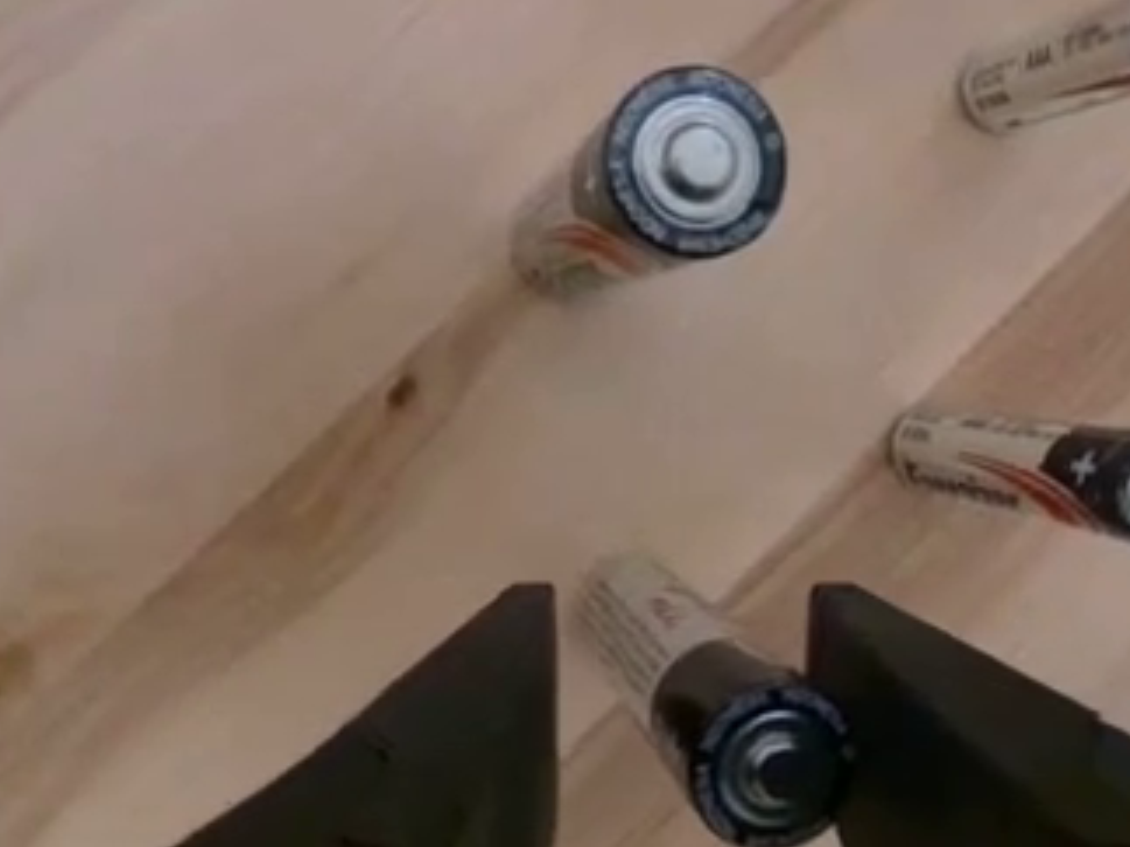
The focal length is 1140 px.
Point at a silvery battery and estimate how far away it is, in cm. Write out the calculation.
Position in the image: (662, 201)
Edges: (621, 104), (666, 266)
Span in the image = sqrt((666 - 621)**2 + (266 - 104)**2) = 168 px
Real span ~ 1.2 cm
Distance from the camera = focal length * real span / span in the image = 1140 * 1.2 / 168 = 8.1 cm
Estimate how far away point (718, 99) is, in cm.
8.1
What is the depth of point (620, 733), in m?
0.14
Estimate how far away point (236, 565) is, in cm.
12.4
